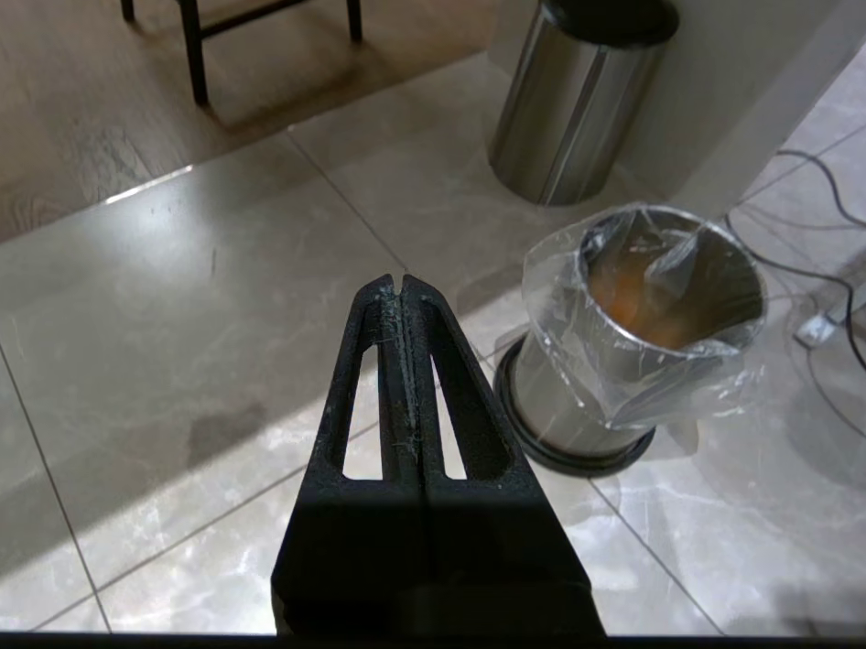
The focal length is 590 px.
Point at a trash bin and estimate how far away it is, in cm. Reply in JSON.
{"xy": [600, 29], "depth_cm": 83.8}
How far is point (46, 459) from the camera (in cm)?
80.4
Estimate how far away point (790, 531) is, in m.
0.783
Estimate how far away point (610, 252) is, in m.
0.655
